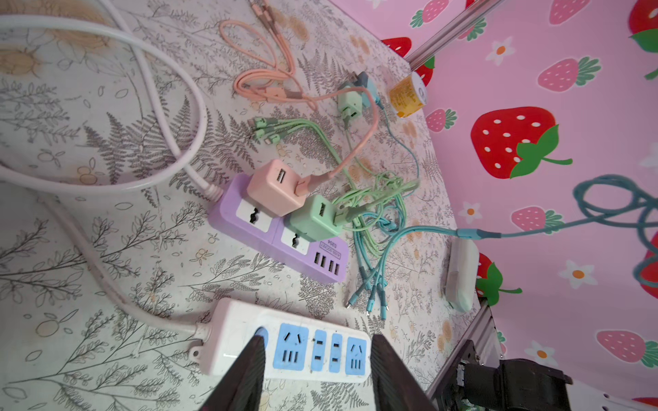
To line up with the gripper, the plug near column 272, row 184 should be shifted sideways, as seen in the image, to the right.
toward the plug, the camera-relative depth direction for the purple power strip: closer
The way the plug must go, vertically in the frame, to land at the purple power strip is down.
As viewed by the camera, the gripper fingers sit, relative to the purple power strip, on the left.
